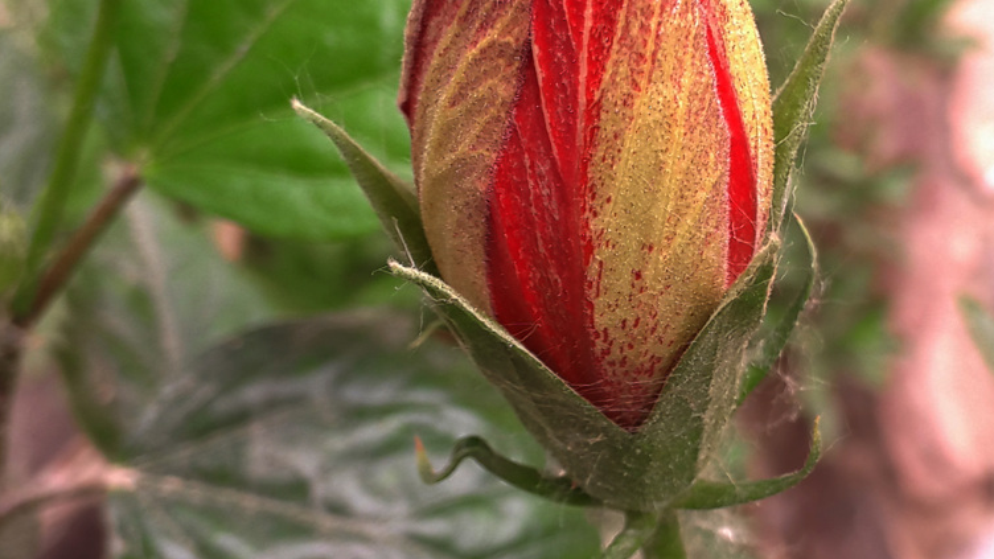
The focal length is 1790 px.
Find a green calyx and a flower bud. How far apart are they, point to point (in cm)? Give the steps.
Green calyx: at (699, 368), depth ≈ 12.0 cm
Flower bud: at (586, 90), depth ≈ 11.4 cm
Offset across the image ≈ 1.9 cm
Depth offset = 12.0 - 11.4 = 0.6 cm
Straight-line distance = √(offset across the image² + depth offset²) = √(1.9² + 0.6²) = 2.0 cm
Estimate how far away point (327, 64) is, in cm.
17.7
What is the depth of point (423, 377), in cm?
18.5
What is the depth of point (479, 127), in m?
0.117
